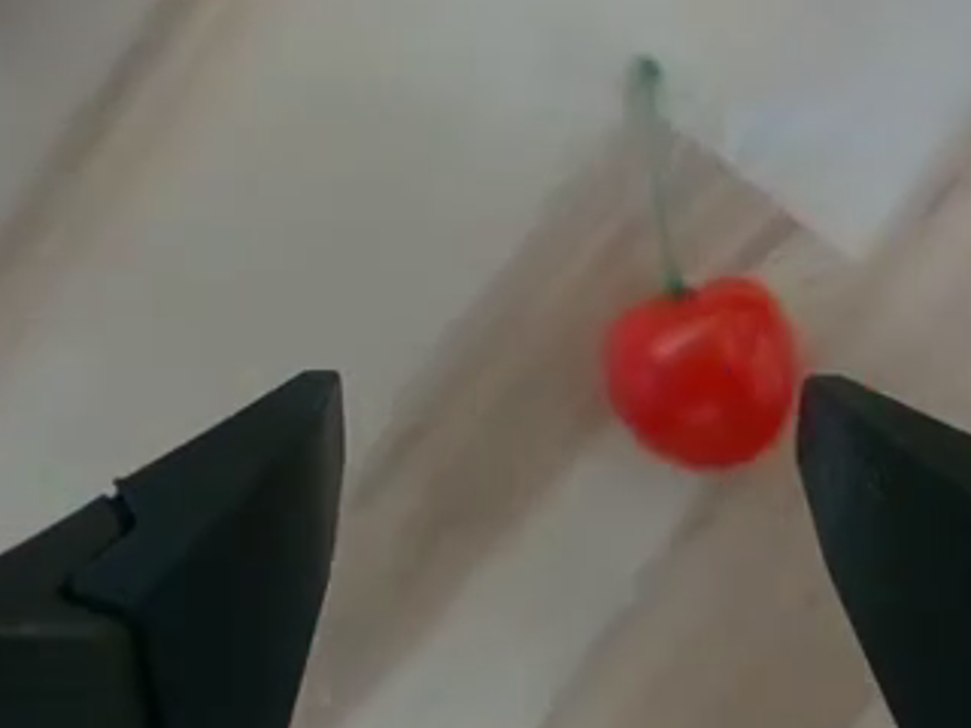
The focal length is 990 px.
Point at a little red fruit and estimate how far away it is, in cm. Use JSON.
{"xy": [702, 350], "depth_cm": 12.6}
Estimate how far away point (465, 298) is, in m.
0.138
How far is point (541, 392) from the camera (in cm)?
14.1
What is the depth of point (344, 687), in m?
0.142
